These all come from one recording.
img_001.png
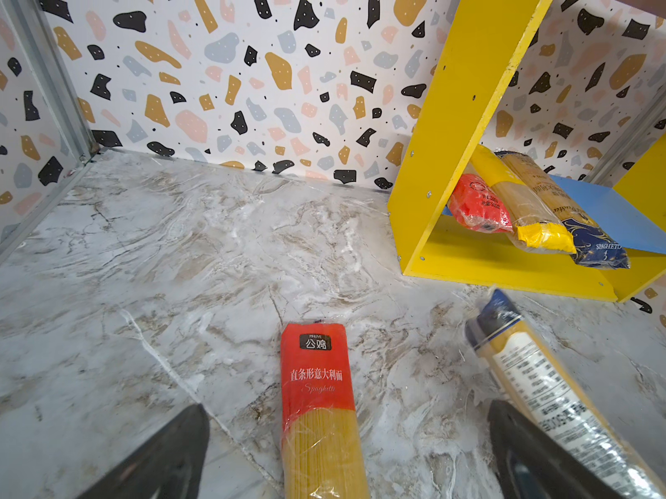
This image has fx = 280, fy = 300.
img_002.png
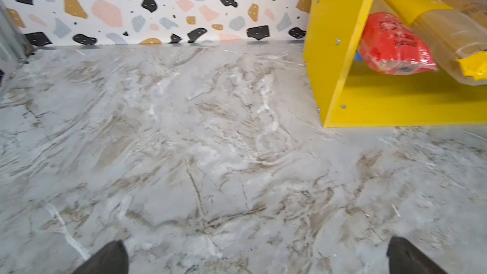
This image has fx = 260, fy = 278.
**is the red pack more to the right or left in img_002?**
right

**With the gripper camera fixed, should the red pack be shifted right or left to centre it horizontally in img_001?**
left

